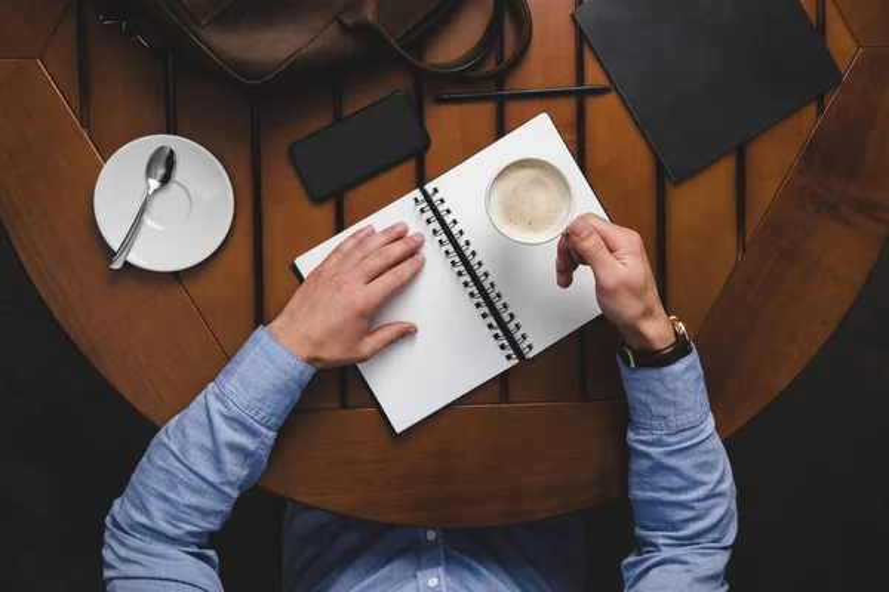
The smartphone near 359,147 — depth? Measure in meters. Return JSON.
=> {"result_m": 1.38}
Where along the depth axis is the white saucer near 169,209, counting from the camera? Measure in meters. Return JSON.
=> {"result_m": 1.36}
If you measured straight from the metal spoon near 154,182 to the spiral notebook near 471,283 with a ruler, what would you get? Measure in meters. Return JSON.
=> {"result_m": 0.35}
